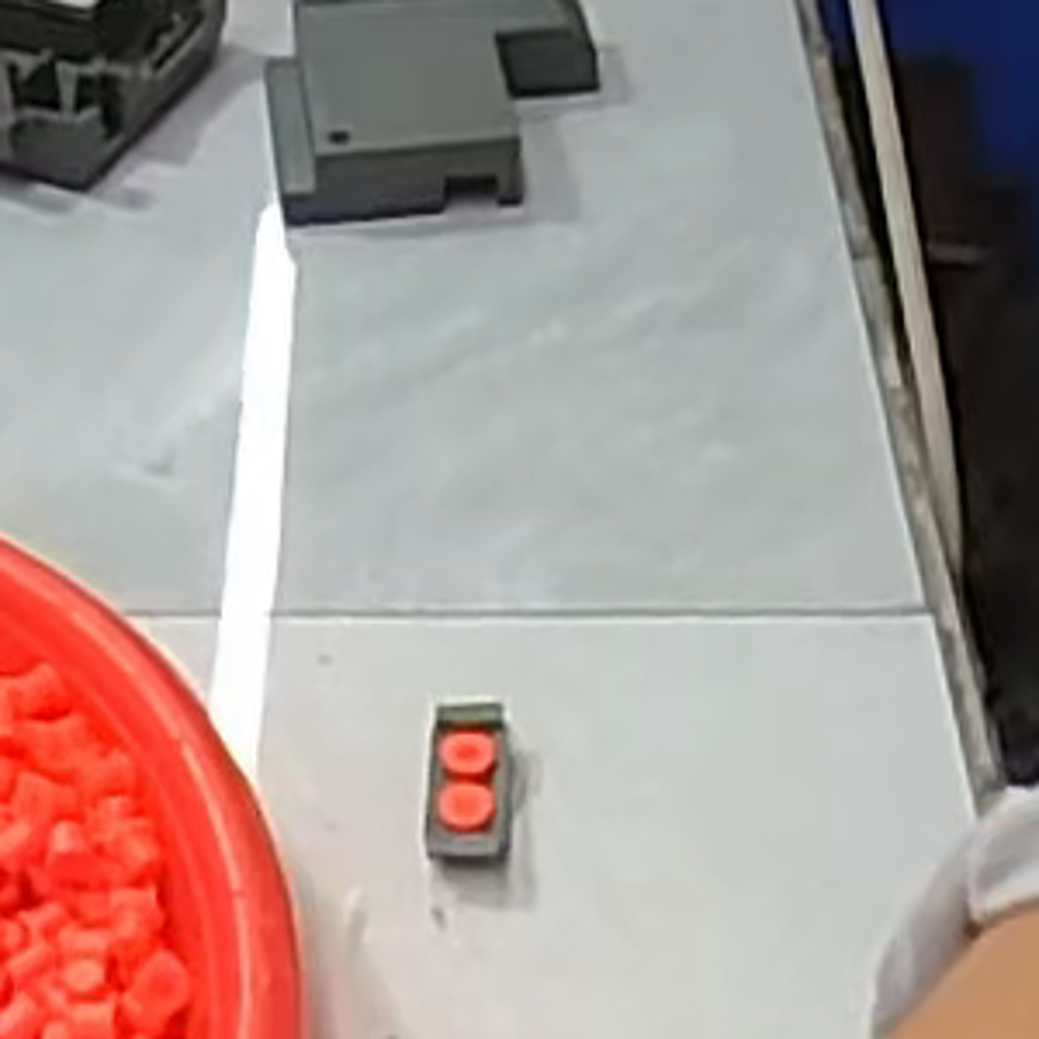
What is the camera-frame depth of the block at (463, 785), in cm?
40.2
